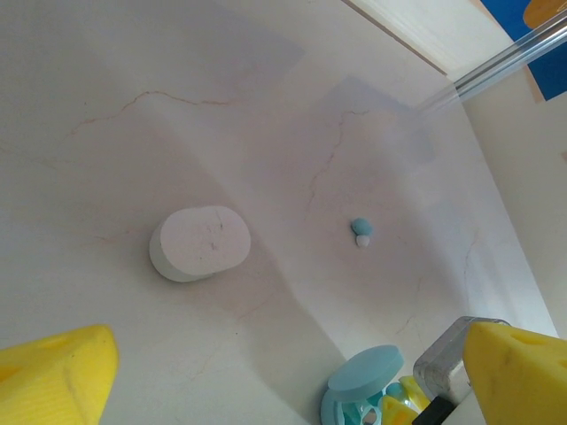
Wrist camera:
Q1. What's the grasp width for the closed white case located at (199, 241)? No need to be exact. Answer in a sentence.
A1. My estimate is 4 centimetres.

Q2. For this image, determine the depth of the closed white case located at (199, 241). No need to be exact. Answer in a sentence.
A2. I'd say 19 centimetres.

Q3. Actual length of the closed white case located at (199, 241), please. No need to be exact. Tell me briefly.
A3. Estimated 6 centimetres.

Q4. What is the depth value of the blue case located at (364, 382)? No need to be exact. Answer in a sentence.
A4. I'd estimate 21 centimetres.

